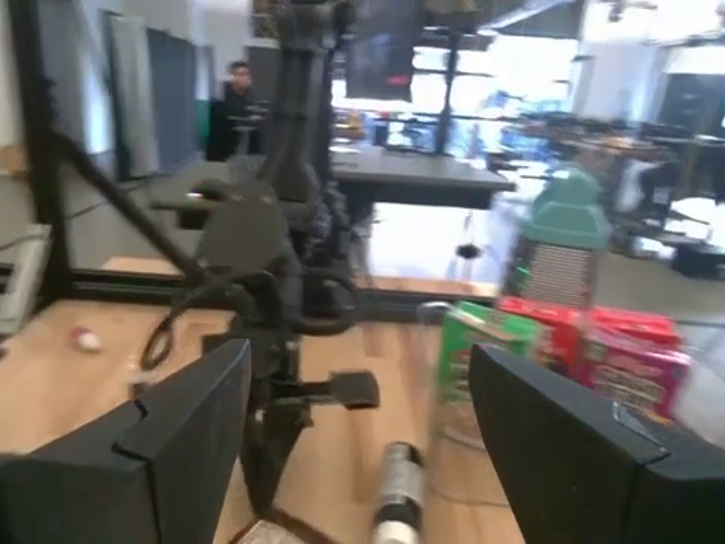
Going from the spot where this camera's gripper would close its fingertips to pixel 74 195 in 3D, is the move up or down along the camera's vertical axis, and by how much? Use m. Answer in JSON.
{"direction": "up", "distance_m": 0.124}

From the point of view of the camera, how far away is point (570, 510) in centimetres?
7.4

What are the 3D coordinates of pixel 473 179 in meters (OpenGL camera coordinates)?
(0.238, 0.202, -1.089)

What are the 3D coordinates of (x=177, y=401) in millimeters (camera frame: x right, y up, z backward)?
(-28, -20, -72)

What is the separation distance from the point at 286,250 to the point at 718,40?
4951 mm

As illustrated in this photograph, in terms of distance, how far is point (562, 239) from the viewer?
50.0 cm

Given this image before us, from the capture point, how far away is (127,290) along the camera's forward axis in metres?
0.67

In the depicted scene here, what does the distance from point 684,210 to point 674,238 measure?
26.6 cm

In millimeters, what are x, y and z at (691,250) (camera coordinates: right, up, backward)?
(2464, 164, -3876)

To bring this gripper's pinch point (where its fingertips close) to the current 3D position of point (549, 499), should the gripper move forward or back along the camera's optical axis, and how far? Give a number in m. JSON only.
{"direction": "back", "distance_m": 0.031}

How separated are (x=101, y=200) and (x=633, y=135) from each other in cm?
447.9

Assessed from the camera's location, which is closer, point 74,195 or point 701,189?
point 74,195

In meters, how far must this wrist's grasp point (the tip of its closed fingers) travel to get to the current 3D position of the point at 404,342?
0.54

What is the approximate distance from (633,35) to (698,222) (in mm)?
1603

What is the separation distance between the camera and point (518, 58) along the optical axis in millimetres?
4257

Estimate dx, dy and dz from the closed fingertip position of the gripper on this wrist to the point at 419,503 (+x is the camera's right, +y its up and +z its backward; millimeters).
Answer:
(38, -146, -241)

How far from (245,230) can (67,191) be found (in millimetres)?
433

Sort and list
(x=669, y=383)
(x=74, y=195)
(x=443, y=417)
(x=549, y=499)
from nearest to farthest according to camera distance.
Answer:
(x=549, y=499) < (x=669, y=383) < (x=443, y=417) < (x=74, y=195)

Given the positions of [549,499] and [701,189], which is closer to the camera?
[549,499]

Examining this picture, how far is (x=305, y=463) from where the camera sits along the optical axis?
414 millimetres

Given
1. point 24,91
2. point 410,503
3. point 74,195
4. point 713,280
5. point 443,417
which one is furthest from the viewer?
point 713,280

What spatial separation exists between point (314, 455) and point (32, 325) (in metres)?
0.41

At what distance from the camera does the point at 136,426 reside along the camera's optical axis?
0.06 meters

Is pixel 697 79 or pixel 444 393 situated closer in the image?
pixel 444 393

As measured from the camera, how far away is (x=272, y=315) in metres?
0.36

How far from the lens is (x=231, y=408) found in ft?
0.29

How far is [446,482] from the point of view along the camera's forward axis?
16.24 inches
